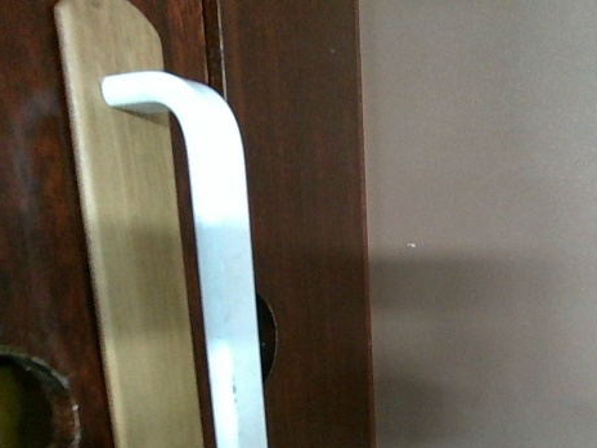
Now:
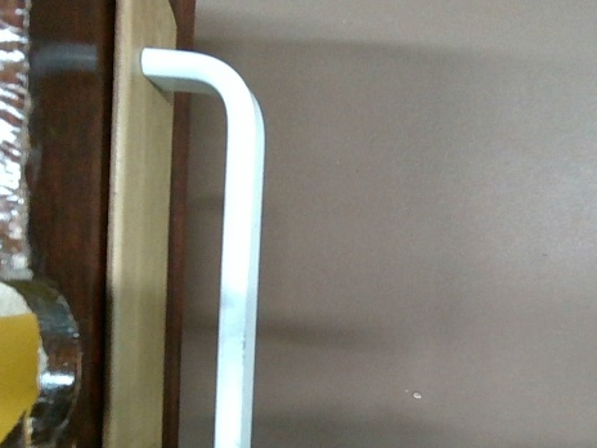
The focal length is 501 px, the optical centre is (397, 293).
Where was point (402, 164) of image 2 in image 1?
out of view
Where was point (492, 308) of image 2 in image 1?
out of view
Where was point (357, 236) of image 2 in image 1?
out of view
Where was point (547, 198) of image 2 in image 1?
out of view
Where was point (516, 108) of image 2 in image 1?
out of view
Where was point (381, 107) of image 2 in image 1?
out of view
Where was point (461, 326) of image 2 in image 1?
out of view
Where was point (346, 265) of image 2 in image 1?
out of view
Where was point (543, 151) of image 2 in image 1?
out of view
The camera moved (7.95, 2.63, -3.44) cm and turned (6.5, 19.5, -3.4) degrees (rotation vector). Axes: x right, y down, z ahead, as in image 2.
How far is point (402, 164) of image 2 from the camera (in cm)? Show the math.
Match in image 1: out of view, so can't triangulate
Estimated depth ≈ 27.9 cm
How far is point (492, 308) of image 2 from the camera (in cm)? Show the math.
Match in image 1: out of view, so can't triangulate
Estimated depth ≈ 28.0 cm
